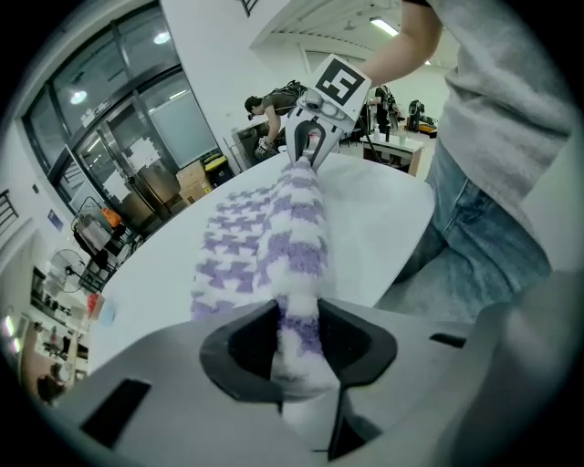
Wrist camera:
Measured from the camera, the spot at (253, 162) is 224.7 centimeters away.
Measured from the camera, the farther of the spot at (355, 275) and the spot at (317, 306) is the spot at (355, 275).
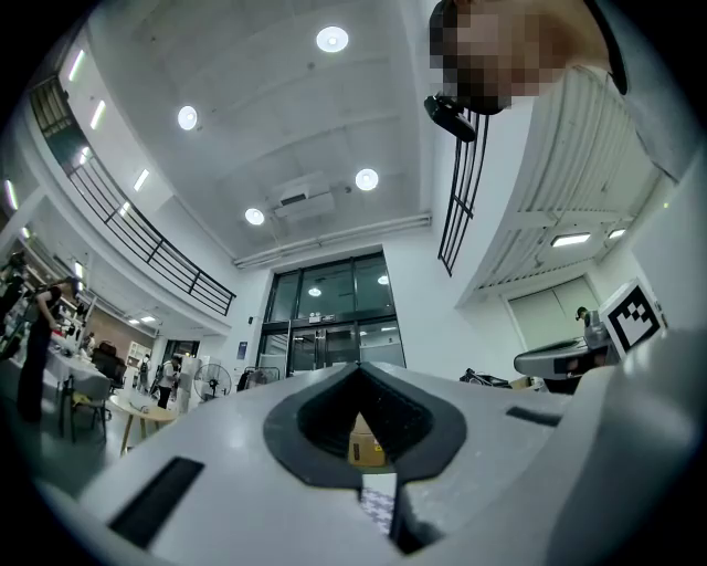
Measured from the camera, the spot at (390, 215) is 457.1 centimeters away.
Measured from the camera, the farther of the spot at (336, 184) and the spot at (509, 254) is the spot at (336, 184).
